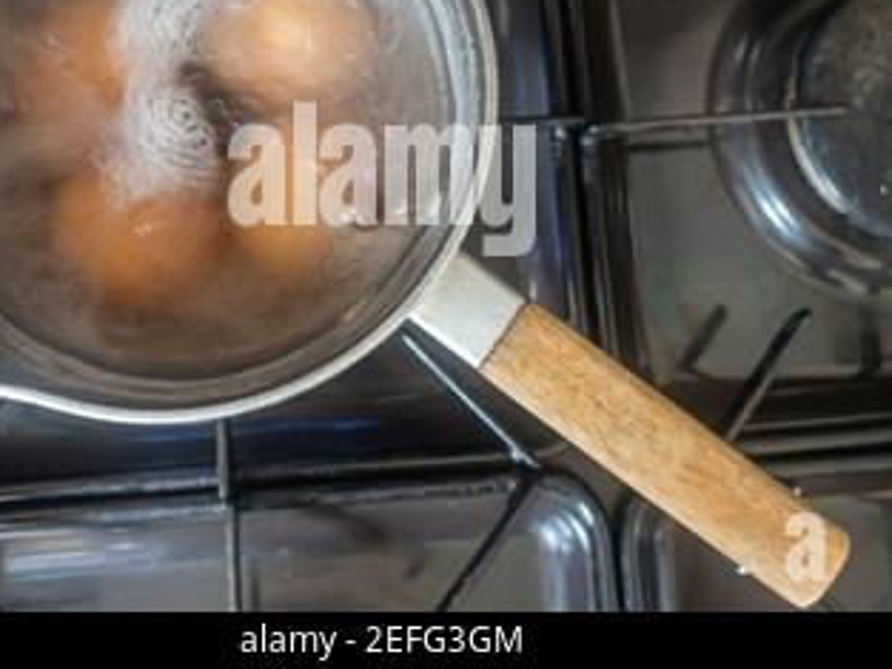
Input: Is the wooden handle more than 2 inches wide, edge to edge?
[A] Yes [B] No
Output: [B] No
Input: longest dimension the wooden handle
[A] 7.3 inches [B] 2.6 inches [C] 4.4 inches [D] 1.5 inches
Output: [C] 4.4 inches
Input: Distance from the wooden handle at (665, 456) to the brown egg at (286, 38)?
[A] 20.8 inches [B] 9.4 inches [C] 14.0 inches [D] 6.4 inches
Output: [D] 6.4 inches
